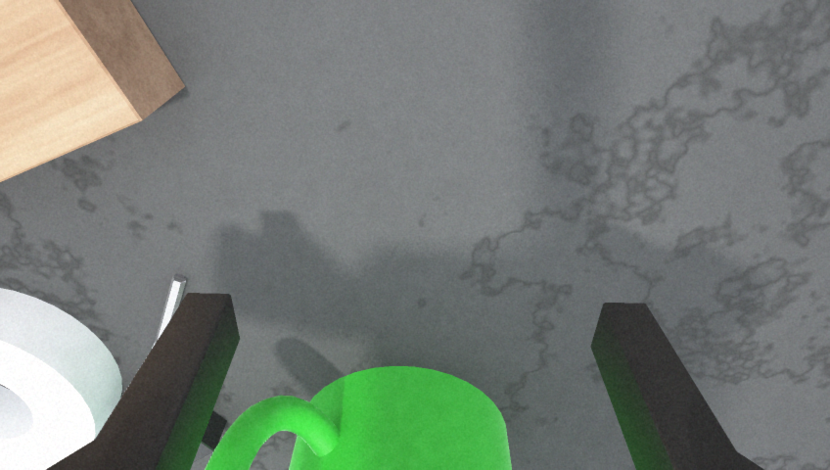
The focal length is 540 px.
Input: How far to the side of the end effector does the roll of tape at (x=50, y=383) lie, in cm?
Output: Best guess: 11.5 cm to the left.
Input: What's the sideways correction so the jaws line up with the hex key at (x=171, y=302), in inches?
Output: Roughly 3.0 in to the left.
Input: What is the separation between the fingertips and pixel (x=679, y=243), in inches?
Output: About 3.5 in straight-line.
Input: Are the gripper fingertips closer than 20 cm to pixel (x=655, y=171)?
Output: Yes.
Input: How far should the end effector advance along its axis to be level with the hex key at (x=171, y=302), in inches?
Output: 1.7 in forward.
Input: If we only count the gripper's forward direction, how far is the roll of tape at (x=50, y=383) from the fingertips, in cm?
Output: The roll of tape at (x=50, y=383) is 2.8 cm ahead.
